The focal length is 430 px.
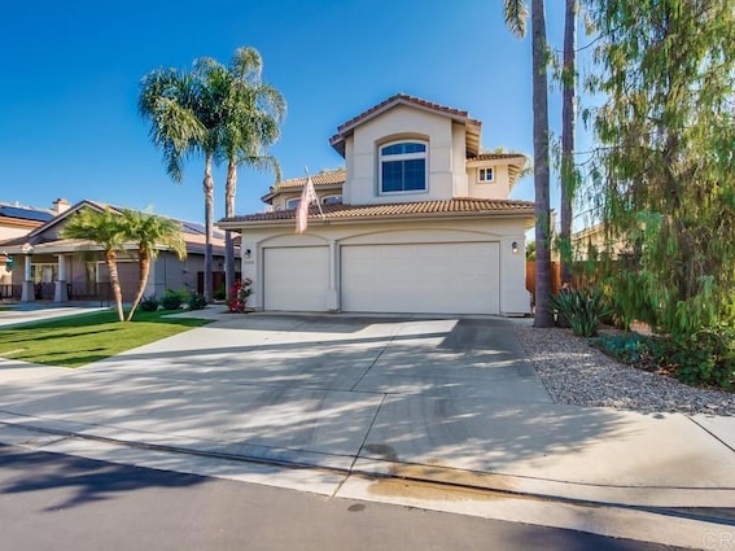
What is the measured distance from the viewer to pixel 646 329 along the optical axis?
10.6 m

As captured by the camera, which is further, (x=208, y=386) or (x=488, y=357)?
(x=488, y=357)

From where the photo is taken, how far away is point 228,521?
3249 mm

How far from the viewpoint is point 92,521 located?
3266 millimetres

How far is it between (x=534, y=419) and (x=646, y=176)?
15.2ft

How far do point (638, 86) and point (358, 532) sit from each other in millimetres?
8099

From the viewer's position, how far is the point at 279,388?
6529 mm

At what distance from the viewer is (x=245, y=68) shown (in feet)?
62.1

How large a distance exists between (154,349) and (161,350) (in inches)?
10.0

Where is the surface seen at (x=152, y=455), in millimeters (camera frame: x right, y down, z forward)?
(-2245, 1879, 4464)

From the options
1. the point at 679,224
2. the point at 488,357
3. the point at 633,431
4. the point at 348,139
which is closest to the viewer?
the point at 633,431

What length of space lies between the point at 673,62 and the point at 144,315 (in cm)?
1644

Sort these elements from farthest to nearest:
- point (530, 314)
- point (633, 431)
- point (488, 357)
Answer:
point (530, 314) → point (488, 357) → point (633, 431)

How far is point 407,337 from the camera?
10202 millimetres

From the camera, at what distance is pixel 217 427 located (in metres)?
5.14

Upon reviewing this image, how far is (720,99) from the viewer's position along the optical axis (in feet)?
20.8

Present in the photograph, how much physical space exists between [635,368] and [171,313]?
49.0 feet

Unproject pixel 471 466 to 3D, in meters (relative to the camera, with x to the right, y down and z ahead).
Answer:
(0.99, 1.81, 4.07)

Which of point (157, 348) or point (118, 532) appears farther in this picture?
point (157, 348)

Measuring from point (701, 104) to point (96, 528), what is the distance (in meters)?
8.94

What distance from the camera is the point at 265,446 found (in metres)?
4.59

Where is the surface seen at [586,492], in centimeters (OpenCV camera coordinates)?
(185, 183, 361)

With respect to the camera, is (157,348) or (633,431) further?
(157,348)
